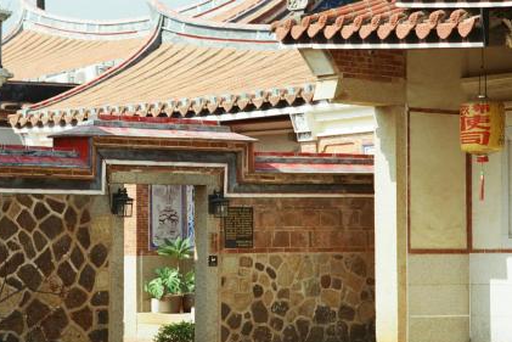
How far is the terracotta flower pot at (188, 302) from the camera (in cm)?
2232.8
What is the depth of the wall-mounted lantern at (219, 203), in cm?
1559.4
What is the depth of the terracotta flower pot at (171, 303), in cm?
2187.5
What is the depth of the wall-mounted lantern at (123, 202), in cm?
1478.9
